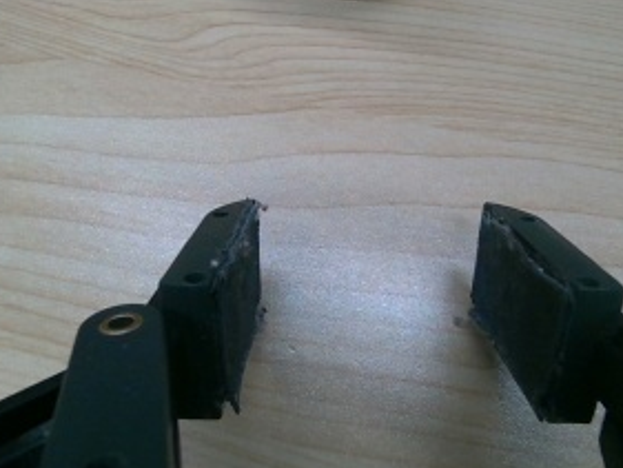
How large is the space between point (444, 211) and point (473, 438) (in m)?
0.052

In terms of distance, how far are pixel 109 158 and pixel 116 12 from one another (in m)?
0.061

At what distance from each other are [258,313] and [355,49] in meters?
0.089

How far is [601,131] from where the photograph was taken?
131 millimetres

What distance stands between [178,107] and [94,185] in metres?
0.032

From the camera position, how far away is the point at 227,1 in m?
0.159

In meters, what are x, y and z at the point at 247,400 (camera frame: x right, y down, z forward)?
(-0.013, 0.034, 0.099)

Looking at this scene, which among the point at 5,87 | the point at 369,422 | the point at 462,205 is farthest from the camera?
the point at 5,87

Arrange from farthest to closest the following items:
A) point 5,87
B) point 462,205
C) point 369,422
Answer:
1. point 5,87
2. point 462,205
3. point 369,422

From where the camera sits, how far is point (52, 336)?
4.20 inches

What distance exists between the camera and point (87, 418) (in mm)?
51

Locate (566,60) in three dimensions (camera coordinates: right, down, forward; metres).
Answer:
(0.079, -0.053, 0.144)

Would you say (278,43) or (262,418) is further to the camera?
(278,43)

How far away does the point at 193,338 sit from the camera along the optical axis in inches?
2.79

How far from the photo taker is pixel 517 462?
0.093m

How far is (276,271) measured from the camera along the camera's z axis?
0.113 metres

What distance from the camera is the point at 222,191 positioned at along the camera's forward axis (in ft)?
0.404

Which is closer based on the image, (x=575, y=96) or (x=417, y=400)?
(x=417, y=400)

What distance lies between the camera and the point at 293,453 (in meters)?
0.095

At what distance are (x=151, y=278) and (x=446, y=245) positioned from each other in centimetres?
7.0

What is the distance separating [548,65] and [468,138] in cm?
4.1

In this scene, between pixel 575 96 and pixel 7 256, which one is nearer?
pixel 7 256

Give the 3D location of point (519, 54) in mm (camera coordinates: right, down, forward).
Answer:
(65, -56, 145)
